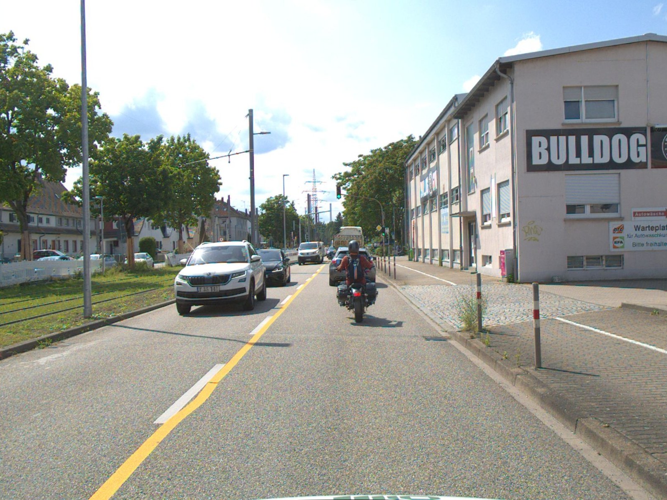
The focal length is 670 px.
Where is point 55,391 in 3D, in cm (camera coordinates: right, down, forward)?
(-310, 151, 761)

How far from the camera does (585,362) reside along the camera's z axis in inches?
319

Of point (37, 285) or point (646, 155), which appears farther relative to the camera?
point (37, 285)

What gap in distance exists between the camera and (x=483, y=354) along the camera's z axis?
31.7 ft

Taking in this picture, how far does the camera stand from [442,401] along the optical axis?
268 inches

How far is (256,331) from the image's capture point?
12.3 m

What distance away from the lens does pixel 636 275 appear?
23.4m

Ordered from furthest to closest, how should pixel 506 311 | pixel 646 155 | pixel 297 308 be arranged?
pixel 646 155 > pixel 297 308 > pixel 506 311

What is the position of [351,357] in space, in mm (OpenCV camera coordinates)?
(251, 1443, 9448)

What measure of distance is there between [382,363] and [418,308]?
8.34 meters

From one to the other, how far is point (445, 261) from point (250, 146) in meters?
14.5

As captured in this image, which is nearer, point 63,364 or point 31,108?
point 63,364

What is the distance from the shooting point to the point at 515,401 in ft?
22.1

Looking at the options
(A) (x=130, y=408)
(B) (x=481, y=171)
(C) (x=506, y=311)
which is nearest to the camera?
(A) (x=130, y=408)

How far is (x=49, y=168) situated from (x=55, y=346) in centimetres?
2269

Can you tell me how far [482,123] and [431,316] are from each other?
1652 centimetres

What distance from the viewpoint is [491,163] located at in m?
27.5

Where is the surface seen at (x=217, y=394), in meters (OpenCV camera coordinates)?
(-1.21, 1.44, 7.09)

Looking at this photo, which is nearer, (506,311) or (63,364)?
(63,364)

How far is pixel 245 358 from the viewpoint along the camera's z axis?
9280 mm

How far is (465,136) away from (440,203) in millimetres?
9117

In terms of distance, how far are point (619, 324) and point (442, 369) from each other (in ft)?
15.0

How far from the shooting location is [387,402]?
6839 mm
